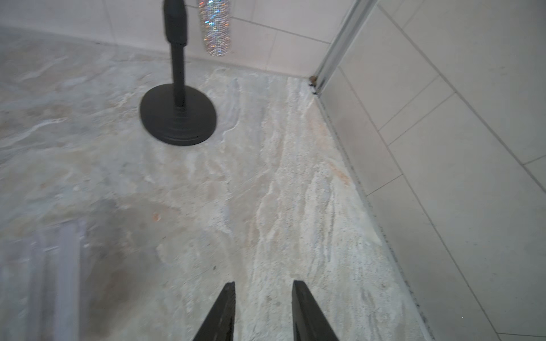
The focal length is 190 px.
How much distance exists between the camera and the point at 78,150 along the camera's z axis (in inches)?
9.66

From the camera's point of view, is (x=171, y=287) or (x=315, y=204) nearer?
(x=171, y=287)

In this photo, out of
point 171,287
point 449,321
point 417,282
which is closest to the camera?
point 171,287

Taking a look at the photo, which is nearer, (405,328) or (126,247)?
(126,247)

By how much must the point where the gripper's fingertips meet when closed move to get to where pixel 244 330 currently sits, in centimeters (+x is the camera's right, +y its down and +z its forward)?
(-2.0, 10.1, 11.9)

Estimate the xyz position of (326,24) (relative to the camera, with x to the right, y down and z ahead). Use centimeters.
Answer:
(14.0, -33.5, 42.9)

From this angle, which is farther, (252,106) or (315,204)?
(252,106)

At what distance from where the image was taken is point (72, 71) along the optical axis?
294 mm

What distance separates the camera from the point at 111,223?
0.22 m

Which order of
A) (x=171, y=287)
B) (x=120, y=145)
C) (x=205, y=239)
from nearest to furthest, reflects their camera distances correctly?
(x=171, y=287) → (x=205, y=239) → (x=120, y=145)

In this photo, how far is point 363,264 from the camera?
300 mm

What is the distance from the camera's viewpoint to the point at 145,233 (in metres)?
0.23

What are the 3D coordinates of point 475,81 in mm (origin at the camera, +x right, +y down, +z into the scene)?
(289, -132, 262)

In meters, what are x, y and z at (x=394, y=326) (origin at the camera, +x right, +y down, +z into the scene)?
(0.186, 0.188, 0.270)

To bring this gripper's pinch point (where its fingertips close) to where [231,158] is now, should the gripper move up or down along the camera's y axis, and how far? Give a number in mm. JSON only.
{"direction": "up", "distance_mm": 88}

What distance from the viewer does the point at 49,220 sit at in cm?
20.4

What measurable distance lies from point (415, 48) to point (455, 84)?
0.10 metres

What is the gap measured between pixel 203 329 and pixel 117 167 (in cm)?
25.9

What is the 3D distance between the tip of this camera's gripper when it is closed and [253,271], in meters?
0.16

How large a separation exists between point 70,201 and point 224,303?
249 millimetres

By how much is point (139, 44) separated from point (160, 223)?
35.4cm

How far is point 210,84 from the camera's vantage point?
0.38 m

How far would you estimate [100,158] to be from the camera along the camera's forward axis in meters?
0.25

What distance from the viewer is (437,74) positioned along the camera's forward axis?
11.87 inches

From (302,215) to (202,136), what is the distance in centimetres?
19.8

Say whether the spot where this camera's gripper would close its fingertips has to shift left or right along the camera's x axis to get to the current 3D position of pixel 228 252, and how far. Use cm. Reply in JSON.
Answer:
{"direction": "left", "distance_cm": 4.3}

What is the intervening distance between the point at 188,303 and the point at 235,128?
255 millimetres
